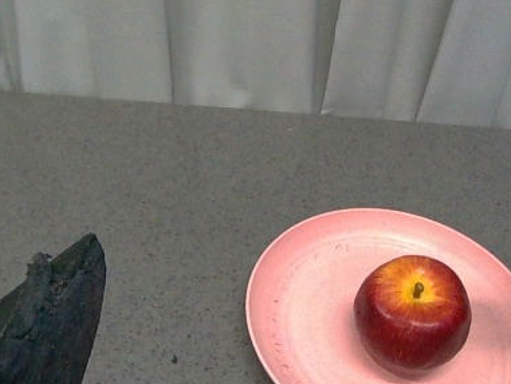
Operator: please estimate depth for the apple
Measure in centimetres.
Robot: 35.8 cm
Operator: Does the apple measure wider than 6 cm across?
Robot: yep
